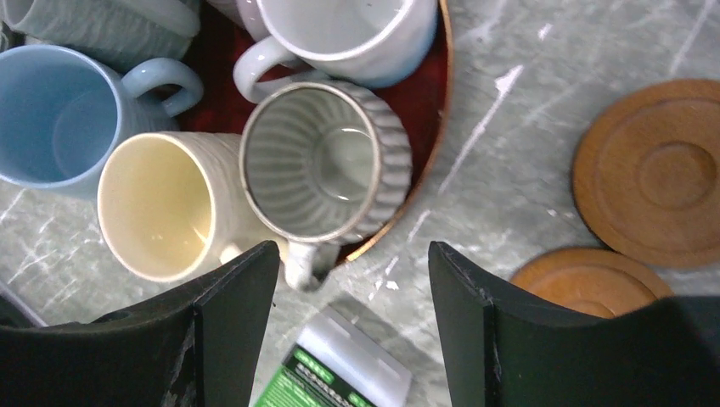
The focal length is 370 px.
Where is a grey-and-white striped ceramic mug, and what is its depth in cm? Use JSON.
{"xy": [326, 156], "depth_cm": 27.0}
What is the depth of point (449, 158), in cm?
25.8
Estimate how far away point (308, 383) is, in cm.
25.4
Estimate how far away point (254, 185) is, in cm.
21.6
